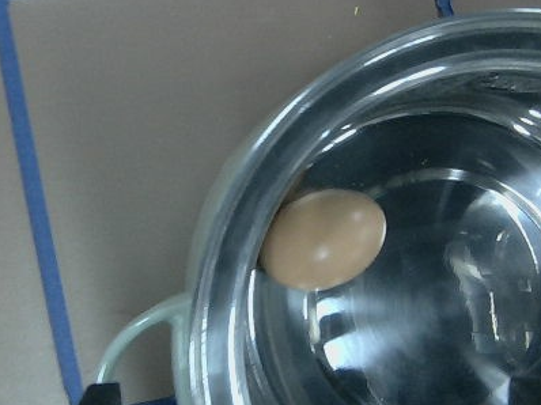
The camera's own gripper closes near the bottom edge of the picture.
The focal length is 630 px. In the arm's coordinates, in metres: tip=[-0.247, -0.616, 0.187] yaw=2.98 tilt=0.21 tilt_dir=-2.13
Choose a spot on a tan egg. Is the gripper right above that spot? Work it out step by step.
Tan egg: at (325, 237)
Spot straight below the gripper: (265, 316)
Error right in the image ≈ 0.024 m
Error up in the image ≈ 0.037 m
Image right, in the arm's axes = (cos(yaw), sin(yaw)) = (cos(2.98), sin(2.98)) = (-0.987, 0.161)
Image up, in the arm's axes = (-sin(yaw), cos(yaw)) = (-0.161, -0.987)
Move = error right × image right + error up × image up = 0.024 × (-0.987, 0.161) + 0.037 × (-0.161, -0.987) = (-0.030, -0.033) m
Goal = tip + move = (-0.247, -0.616) + (-0.030, -0.033) = (-0.277, -0.649) m
Length of the move = √((-0.030)² + (-0.033)²) = 0.045 m
Lined up (within 0.02 m)? 0.045 ≥ 0.02, so no
